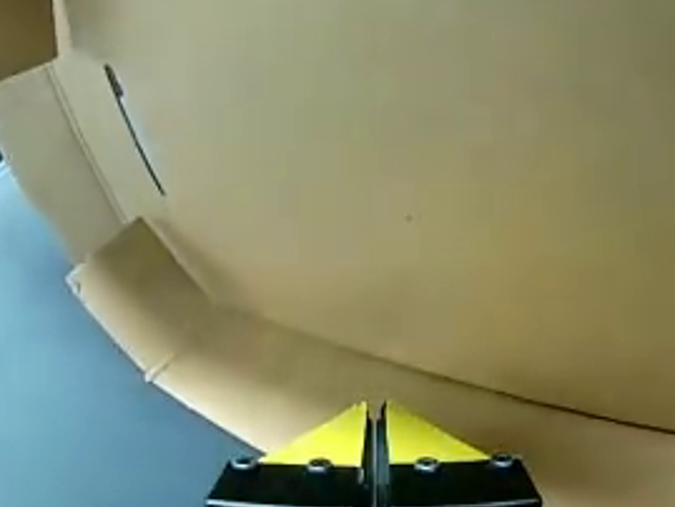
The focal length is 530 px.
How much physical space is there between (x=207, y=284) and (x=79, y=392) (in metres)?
0.06

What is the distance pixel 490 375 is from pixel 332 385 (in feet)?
0.13

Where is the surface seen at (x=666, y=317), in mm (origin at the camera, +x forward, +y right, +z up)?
(74, 53, -11)

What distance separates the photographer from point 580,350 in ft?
0.29

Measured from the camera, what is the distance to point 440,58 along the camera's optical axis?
0.07 metres

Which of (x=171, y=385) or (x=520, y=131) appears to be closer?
(x=520, y=131)

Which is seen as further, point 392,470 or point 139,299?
point 139,299

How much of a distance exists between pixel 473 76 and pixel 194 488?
11.2 cm

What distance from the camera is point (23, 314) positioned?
0.758 ft

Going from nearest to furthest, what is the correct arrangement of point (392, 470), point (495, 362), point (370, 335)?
point (392, 470), point (495, 362), point (370, 335)

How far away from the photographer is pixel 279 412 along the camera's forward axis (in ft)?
0.42

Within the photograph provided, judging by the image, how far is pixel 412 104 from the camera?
0.08 m

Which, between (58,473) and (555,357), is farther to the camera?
(58,473)

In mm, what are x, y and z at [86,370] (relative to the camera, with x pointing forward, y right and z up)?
(176, -92, -43)

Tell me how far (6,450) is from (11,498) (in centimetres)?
2.5

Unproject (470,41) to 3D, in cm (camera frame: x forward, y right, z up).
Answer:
(7.0, 1.9, 3.1)

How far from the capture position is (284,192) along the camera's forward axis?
0.402 ft

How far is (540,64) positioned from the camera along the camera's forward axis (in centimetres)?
6.6

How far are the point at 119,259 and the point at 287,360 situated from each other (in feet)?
0.22

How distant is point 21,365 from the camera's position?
193 millimetres

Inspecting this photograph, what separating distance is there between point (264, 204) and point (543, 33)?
83 millimetres

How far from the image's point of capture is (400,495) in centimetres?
7.7

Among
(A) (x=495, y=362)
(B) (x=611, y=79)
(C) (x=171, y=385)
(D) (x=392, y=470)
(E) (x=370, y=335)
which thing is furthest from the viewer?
(C) (x=171, y=385)
